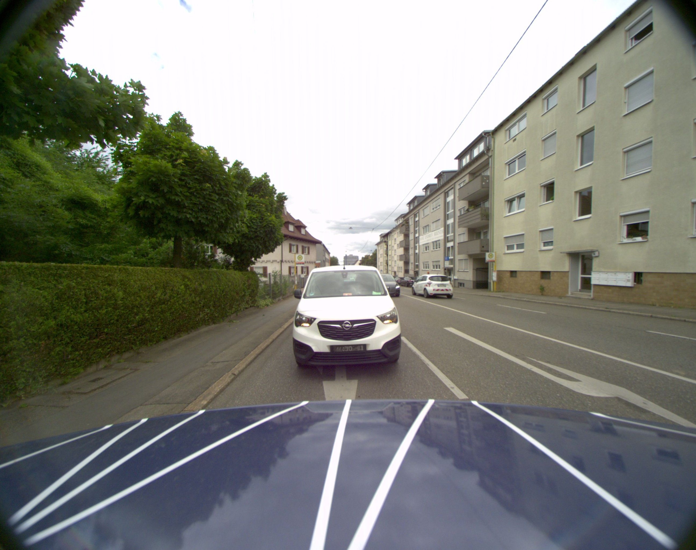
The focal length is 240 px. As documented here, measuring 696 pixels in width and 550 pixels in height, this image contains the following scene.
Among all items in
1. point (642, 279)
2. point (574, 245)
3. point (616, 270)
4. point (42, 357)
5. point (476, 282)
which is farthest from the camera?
point (476, 282)

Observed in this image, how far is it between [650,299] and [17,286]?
716 inches

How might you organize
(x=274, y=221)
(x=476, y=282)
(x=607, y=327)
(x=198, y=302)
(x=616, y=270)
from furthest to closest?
(x=476, y=282) → (x=616, y=270) → (x=274, y=221) → (x=607, y=327) → (x=198, y=302)

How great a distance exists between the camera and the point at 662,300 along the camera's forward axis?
390 inches

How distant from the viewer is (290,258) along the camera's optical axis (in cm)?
3065

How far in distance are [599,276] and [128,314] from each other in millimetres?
18197

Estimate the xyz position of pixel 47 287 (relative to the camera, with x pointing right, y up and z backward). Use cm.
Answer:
(-388, -12, -314)

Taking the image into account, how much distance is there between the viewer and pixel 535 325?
290 inches

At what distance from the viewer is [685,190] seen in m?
9.18

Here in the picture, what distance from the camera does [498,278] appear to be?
20267 millimetres

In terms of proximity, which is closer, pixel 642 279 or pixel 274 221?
pixel 274 221

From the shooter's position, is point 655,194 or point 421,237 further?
point 421,237

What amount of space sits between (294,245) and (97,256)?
2408 centimetres

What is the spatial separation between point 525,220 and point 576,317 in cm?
1058

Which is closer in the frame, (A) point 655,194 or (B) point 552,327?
(B) point 552,327

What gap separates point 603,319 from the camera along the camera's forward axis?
8718 millimetres

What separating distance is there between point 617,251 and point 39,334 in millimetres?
18604

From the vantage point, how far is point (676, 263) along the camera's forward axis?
9449 millimetres

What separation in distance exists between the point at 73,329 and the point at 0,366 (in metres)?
0.74

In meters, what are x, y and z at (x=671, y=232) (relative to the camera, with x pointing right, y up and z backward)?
(12.63, 1.78, -9.57)

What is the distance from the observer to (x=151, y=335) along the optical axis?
4734 millimetres

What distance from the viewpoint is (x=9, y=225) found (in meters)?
6.71

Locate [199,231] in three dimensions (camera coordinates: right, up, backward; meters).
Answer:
(-3.55, 1.09, -5.78)
